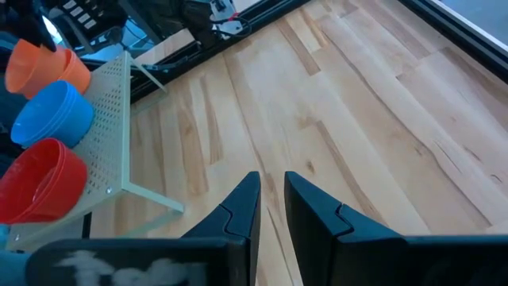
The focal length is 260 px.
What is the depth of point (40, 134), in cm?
37.5
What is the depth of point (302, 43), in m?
0.523
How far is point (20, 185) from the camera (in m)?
0.371
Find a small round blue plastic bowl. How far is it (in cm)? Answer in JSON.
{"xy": [44, 110], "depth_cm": 43.2}
